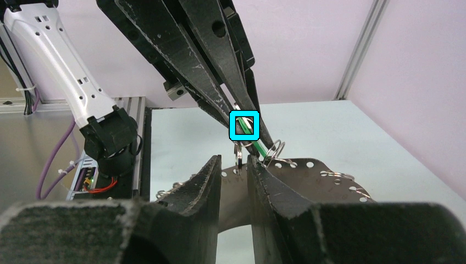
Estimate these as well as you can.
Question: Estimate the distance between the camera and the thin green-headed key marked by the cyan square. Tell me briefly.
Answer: Roughly 0.148 meters.

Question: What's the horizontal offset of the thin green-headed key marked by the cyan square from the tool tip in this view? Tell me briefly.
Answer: Should be 0.006 meters right.

